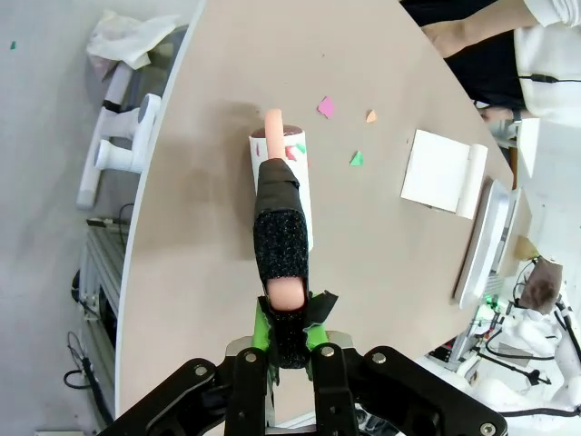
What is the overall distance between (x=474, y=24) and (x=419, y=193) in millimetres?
418

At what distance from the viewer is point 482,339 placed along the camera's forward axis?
2.082 metres

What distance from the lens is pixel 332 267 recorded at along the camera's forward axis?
0.387 meters

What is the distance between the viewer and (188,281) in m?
0.260

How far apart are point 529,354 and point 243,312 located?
7.230 feet

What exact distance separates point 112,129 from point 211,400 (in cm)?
87.7

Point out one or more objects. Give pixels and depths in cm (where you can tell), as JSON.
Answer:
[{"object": "pink scrap", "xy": [327, 108], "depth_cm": 30.8}, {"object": "green scrap", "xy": [357, 158], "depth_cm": 36.2}, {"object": "lint roller", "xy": [306, 223]}, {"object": "orange scrap", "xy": [370, 115], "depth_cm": 35.4}]

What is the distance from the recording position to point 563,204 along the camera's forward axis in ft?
9.849

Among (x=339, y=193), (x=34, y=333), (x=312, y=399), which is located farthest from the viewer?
(x=34, y=333)

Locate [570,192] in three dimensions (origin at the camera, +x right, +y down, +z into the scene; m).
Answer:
(3.266, -0.501, 2.933)

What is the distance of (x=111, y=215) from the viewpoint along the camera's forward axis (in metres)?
0.937

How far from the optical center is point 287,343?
129mm

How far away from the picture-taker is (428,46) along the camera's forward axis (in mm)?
410

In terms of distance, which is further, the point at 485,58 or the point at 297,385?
the point at 485,58

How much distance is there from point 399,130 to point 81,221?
947mm

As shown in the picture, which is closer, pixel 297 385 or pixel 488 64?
pixel 297 385

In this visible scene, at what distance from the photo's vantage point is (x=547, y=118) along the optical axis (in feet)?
2.029

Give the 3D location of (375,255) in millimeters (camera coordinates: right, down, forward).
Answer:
(109, 30, 448)
